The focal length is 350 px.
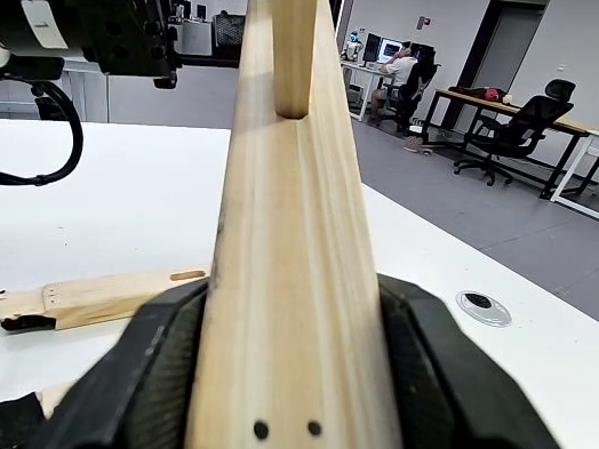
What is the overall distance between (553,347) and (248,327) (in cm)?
39.9

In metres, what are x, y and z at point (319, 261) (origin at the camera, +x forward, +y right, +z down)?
(0.085, 0.005, 0.009)

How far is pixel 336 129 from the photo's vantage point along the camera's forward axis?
112mm

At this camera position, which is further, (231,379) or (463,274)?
(463,274)

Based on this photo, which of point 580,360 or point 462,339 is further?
point 580,360

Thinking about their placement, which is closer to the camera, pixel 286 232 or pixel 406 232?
pixel 286 232

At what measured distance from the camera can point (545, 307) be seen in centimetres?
40.6

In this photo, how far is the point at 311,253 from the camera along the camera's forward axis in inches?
3.40

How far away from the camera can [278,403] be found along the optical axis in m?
0.065

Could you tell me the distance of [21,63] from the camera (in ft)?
0.567

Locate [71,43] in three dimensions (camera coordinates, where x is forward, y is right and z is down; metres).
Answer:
(0.160, -0.101, -0.080)

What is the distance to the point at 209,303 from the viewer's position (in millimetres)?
77

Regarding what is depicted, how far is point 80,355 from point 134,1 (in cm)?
21.9

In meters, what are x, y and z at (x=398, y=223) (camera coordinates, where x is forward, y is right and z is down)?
(0.544, 0.156, -0.001)

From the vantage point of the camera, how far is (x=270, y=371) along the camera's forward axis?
0.068 meters

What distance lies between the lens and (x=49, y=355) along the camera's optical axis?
0.232m

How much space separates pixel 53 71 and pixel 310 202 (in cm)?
17.0

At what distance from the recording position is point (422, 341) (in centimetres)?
6.2

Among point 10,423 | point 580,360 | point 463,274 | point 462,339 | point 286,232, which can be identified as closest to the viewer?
point 462,339

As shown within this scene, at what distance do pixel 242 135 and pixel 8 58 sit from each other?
140 mm

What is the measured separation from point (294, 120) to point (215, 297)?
0.206 ft

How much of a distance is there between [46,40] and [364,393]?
190 mm

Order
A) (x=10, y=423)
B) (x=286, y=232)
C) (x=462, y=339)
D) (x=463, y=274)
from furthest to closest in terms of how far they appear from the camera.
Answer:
(x=463, y=274)
(x=10, y=423)
(x=286, y=232)
(x=462, y=339)
